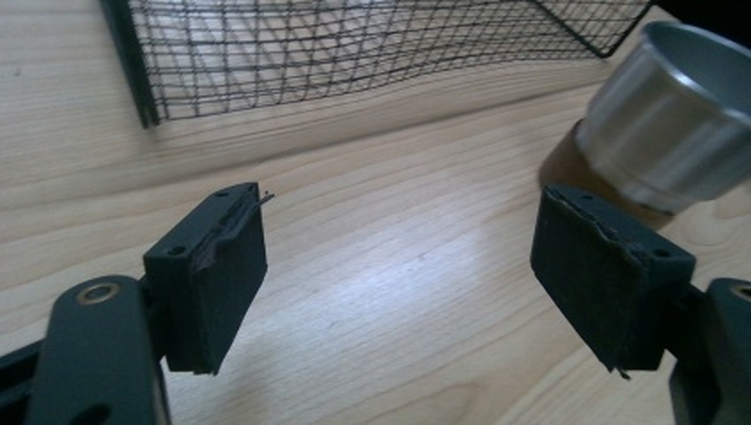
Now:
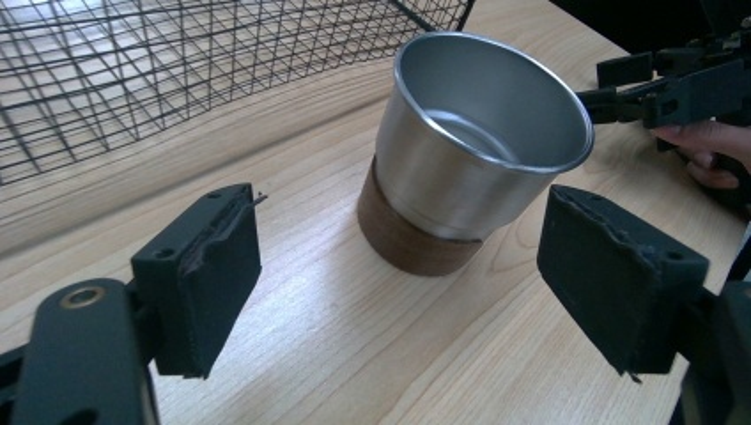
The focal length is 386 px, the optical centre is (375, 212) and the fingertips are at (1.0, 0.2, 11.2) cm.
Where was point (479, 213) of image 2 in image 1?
[690, 176]
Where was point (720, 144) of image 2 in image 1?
out of view
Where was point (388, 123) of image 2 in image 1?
[626, 83]
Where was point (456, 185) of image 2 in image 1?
[683, 141]
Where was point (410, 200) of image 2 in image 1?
[621, 160]
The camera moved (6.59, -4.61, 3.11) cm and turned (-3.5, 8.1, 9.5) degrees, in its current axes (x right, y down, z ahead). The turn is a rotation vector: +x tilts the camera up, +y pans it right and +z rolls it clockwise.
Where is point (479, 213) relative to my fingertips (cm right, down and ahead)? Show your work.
In image 1: (690, 176)
Lens distortion: small
With the camera's turn undone = (690, 176) rotated by (3.5, -8.1, -9.5) degrees = (600, 114)
Disparity in x = 600 - 479 = 121 px
Pixels from centre = 600 - 375 = 225 px
Depth = (focal length * move right - pixels from centre * move ahead) / disparity = (386 * 6.59 - 225 * 3.11) / 121 = (2543.74 - 699.75) / 121 = 1843.99 / 121 = 15.2 cm
Right of the camera = (x - centre x) * depth / focal length = (479 - 375) * 15.2 / 386 = 4.1 cm
Down from the camera = (y - centre y) * depth / focal length = (213 - 212) * 15.2 / 386 = 0.0 cm
From the fingertips = (right, down, depth) - fingertips = (4.1, 0.0, 15.2) - (1.0, 0.2, 11.2) = (3.1, -0.2, 4.0) cm
Between the fingers? no
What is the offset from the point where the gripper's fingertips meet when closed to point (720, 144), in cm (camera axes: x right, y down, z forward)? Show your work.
In image 1: out of view, so can't triangulate
Depth: about 24.0 cm
Right of the camera: about 21.7 cm
Down from the camera: about -4.3 cm
From the fingertips = (right, down, depth) - fingertips = (21.7, -4.3, 24.0) - (1.0, 0.2, 11.2) = (20.7, -4.5, 12.8) cm
Between the fingers? no
